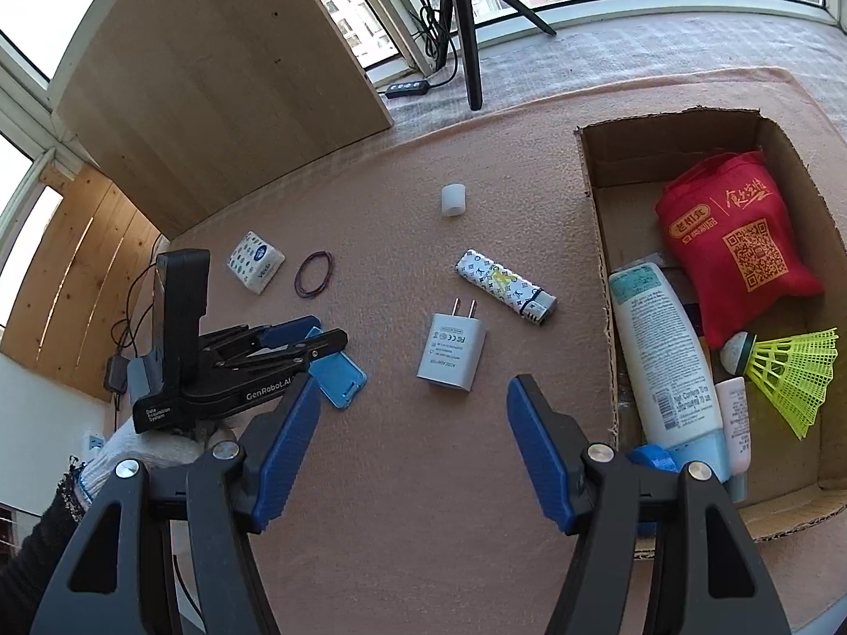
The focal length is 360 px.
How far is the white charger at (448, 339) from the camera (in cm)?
24.9
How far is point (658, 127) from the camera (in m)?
0.20
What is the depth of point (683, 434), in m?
0.13
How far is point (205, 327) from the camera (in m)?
0.43
